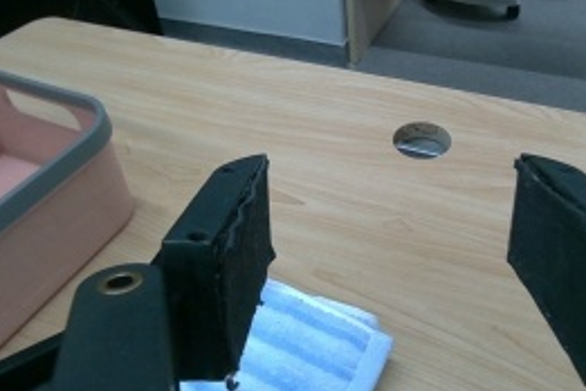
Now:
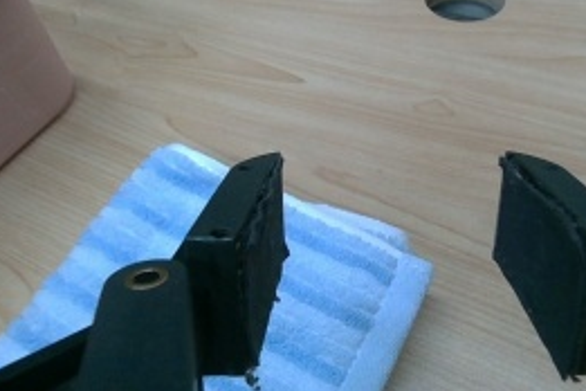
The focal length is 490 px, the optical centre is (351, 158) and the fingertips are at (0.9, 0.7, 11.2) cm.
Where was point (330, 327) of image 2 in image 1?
[326, 378]
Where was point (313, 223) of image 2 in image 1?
[313, 310]
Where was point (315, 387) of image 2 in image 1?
out of view
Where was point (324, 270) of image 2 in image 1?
[323, 342]
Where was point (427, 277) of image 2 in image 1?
[389, 346]
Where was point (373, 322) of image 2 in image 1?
[354, 375]
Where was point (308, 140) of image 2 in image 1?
[307, 249]
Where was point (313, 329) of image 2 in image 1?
[314, 380]
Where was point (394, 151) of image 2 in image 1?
[368, 258]
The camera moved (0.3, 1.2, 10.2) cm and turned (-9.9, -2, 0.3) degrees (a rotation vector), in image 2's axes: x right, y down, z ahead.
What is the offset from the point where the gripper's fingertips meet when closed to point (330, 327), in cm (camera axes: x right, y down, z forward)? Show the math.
Same point in image 1: (326, 378)
Lens distortion: small
Corrected for the turn = (326, 378) rotated by (9.9, 2, -0.3) degrees = (345, 283)
Parallax in y = 283 - 327 = -44 px
Pixels from centre = 283 - 158 = 125 px
Depth = (focal length * move down - pixels from centre * move ahead) / parallax = (490 * 1.2 - 125 * 10.2) / (-44) = (588 - 1275) / (-44) = -687 / (-44) = 15.6 cm
Right of the camera = (x - centre x) * depth / focal length = (330 - 351) * 15.6 / 490 = -0.7 cm
Down from the camera = (y - centre y) * depth / focal length = (327 - 158) * 15.6 / 490 = 5.4 cm
From the fingertips = (right, down, depth) - fingertips = (-0.7, 5.4, 15.6) - (0.9, 0.7, 11.2) = (-1.6, 4.7, 4.4) cm
Between the fingers? no
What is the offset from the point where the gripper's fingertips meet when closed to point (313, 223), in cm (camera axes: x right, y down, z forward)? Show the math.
Same point in image 1: (313, 310)
Lens distortion: small, but the point shifts too little to triangulate reliably
Depth ≈ 18.1 cm
Right of the camera = (x - centre x) * depth / focal length = (313 - 351) * 18.1 / 490 = -1.4 cm
Down from the camera = (y - centre y) * depth / focal length = (223 - 158) * 18.1 / 490 = 2.4 cm
From the fingertips = (right, down, depth) - fingertips = (-1.4, 2.4, 18.1) - (0.9, 0.7, 11.2) = (-2.3, 1.7, 6.9) cm
Between the fingers? no
